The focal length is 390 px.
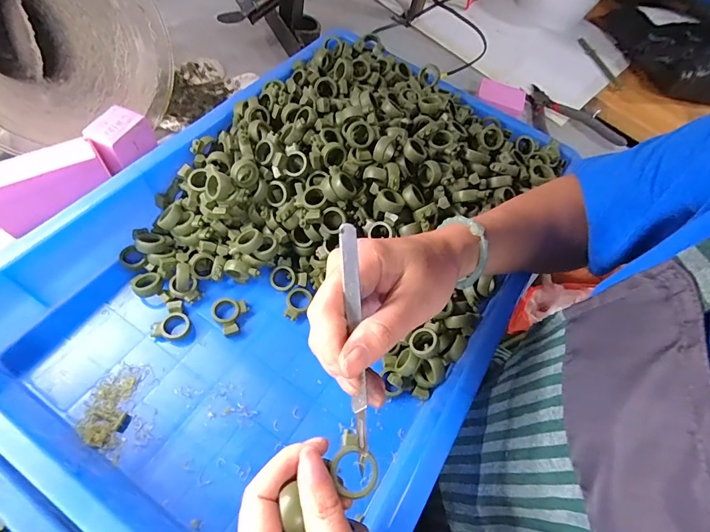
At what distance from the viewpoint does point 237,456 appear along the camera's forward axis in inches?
12.76

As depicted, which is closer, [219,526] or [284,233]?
[219,526]

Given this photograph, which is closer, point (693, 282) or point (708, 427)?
point (708, 427)

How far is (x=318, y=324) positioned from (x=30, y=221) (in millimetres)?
361

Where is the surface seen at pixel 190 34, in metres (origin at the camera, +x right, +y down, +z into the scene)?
(-0.262, -0.367, 0.612)

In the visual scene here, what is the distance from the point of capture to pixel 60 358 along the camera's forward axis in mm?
342

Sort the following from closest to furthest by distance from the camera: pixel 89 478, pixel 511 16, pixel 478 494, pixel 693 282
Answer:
pixel 693 282 → pixel 89 478 → pixel 478 494 → pixel 511 16

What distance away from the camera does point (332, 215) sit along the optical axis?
38.7 centimetres

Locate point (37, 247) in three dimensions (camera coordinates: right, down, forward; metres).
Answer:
(-0.261, -0.016, 0.317)

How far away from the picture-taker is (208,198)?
37.2 centimetres

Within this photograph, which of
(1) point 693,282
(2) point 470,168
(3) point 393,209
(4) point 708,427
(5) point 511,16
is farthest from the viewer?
(5) point 511,16

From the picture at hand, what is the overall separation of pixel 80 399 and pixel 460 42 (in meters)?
0.73

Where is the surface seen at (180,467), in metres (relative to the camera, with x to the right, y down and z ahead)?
(-0.142, 0.164, 0.314)

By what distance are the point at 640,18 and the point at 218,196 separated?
87.4 cm

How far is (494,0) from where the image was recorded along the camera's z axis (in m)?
0.79

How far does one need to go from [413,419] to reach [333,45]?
1.508 ft

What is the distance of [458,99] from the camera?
492 mm

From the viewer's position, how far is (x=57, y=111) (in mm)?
449

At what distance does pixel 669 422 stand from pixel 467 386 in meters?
0.15

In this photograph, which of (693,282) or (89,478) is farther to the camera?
(89,478)

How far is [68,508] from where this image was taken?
0.23 meters

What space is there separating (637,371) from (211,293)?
1.154ft

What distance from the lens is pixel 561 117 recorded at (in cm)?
63.5
